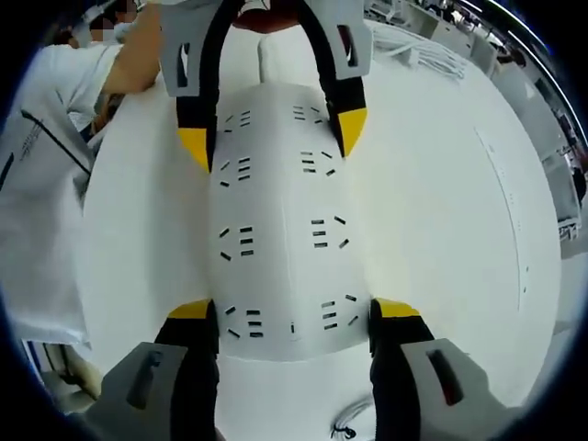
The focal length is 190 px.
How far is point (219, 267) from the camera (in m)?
0.105
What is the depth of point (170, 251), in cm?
13.0
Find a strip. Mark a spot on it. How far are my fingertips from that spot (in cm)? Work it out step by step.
Where the fingertips would meet: at (309, 298), depth ≈ 12.8 cm
Strip: at (280, 248), depth ≈ 10.1 cm
Ahead = object depth - fingertip depth = 10.1 - 12.8 = -2.7 cm
Right of the fingertips ≈ -1.8 cm
Down from the fingertips ≈ -4.0 cm
Straight-line distance = √(ahead² + right² + down²) = √((-2.7)² + (-1.8)² + (-4.0)²) = 5.2 cm
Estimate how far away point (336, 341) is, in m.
0.090
